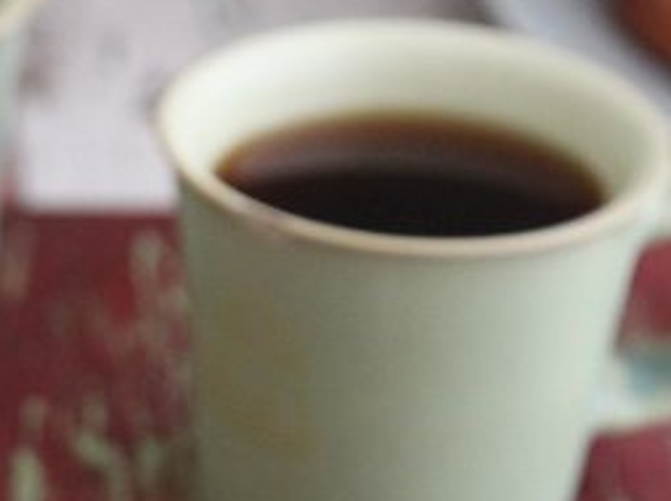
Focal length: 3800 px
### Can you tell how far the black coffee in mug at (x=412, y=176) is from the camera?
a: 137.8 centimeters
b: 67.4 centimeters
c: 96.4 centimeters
b

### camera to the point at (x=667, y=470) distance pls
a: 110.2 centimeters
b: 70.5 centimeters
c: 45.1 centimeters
b

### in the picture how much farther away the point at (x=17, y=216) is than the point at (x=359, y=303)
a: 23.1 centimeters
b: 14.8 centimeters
b

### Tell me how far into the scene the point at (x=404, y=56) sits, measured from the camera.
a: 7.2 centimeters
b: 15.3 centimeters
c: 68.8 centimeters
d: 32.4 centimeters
c

